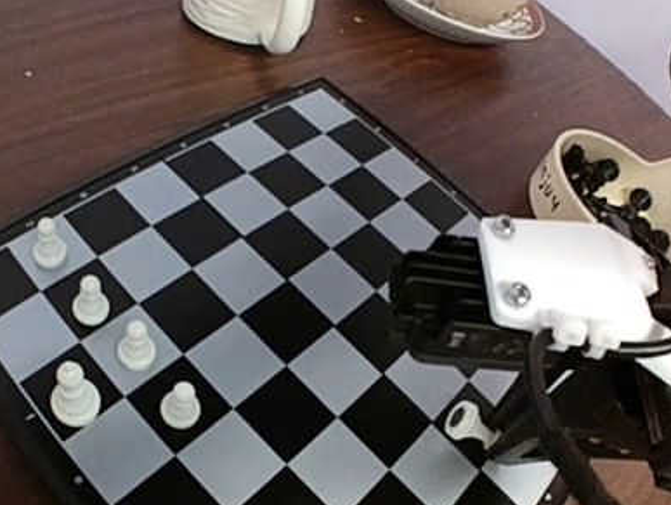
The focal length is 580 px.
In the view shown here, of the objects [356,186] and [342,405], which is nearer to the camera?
[342,405]

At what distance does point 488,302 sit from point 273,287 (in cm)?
13.7

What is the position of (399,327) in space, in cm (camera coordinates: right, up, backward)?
(1.8, -2.1, -16.5)

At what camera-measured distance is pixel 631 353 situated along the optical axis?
14.7 centimetres

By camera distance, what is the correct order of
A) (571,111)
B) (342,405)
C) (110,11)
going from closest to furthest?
(342,405) < (110,11) < (571,111)

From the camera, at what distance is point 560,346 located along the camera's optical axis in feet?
0.494

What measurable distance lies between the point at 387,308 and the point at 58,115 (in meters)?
0.228

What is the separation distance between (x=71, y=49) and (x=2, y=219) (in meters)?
0.159

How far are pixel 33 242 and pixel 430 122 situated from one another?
0.290 m

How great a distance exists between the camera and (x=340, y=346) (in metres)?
0.265

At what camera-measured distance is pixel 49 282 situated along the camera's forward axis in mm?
239

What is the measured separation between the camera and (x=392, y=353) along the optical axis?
0.891 feet

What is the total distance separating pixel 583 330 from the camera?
0.145 meters

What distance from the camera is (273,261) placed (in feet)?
0.927

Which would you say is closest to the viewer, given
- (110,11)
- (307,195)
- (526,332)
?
(526,332)

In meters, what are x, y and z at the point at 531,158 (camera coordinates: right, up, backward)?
(0.154, 0.075, -0.440)

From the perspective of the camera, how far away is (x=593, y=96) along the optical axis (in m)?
0.556

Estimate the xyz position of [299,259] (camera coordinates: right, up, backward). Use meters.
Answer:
(-0.018, -0.003, -0.288)

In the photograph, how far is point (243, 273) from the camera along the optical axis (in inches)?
10.75

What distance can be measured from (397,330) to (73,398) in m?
0.122

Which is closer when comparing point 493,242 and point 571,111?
point 493,242

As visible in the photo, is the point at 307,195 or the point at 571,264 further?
the point at 307,195

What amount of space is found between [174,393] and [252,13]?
28.3 cm
